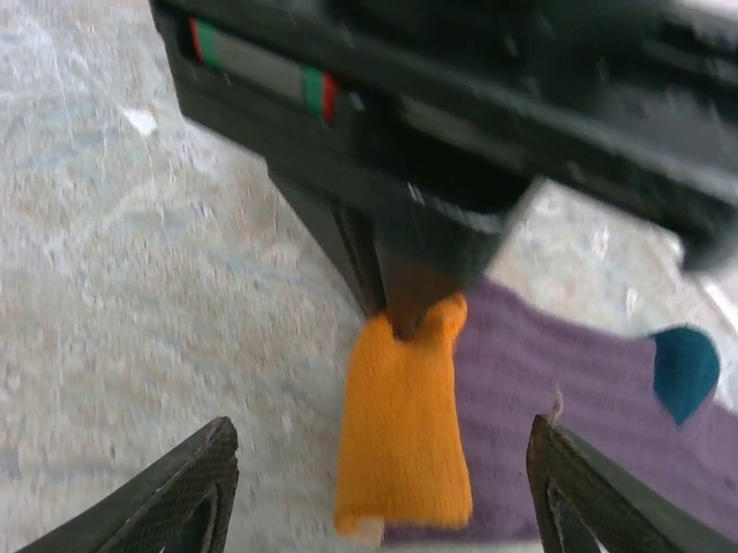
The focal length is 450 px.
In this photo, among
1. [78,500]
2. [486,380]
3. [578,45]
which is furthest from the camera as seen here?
[486,380]

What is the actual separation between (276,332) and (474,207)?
3.64 inches

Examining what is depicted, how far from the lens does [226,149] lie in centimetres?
16.4

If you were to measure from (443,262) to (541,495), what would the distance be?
5.1cm

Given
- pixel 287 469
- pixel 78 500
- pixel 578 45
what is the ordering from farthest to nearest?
pixel 287 469 > pixel 78 500 > pixel 578 45

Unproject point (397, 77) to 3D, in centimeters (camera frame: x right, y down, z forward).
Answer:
(0.3, -2.7, 6.0)

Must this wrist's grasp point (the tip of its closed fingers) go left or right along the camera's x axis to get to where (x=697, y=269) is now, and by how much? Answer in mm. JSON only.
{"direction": "right", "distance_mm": 37}

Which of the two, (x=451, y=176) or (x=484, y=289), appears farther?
(x=484, y=289)

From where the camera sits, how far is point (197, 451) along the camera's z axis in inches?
2.98

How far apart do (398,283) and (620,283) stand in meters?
0.197

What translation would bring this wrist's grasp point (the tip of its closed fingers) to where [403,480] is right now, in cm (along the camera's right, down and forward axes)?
(0.6, 1.8, 2.2)

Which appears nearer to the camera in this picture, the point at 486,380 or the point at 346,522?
the point at 346,522

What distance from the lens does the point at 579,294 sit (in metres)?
0.226

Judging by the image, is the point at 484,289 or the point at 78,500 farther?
the point at 484,289

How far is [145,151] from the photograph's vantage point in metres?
0.149

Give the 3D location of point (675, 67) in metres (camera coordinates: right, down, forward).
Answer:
(0.046, -0.032, 0.068)

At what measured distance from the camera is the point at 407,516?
11.3 cm

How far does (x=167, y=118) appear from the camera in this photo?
159mm

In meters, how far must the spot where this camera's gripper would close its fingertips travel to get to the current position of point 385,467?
0.029

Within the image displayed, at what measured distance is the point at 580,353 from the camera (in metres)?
0.189

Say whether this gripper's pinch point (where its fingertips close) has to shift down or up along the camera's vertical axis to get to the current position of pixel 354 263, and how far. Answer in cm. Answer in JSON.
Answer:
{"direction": "up", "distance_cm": 3.8}

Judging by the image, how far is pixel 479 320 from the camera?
0.168m

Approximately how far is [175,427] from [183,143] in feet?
0.314

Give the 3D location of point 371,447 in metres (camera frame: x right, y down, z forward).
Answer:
(0.000, 0.046, 0.122)

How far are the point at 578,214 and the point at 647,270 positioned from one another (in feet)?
0.188

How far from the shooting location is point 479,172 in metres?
0.073

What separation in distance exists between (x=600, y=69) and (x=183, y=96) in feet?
0.235
